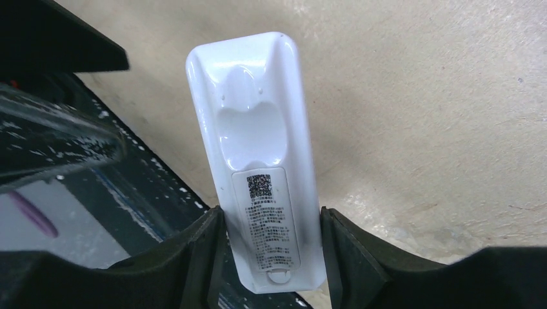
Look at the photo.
> Length of the slim white plastic remote control?
~12.3cm
> Ignore everything else; how wide is the slim white plastic remote control?
~4.6cm
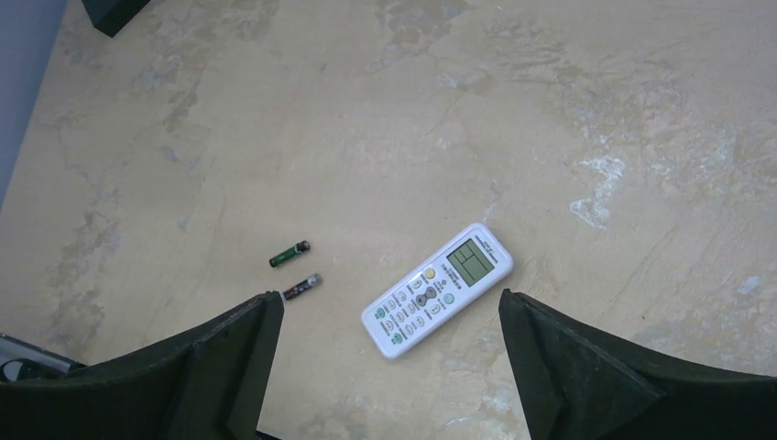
> Length of the remote control?
~13.0cm
> Ignore everything else; how wide is the remote control?
~4.8cm
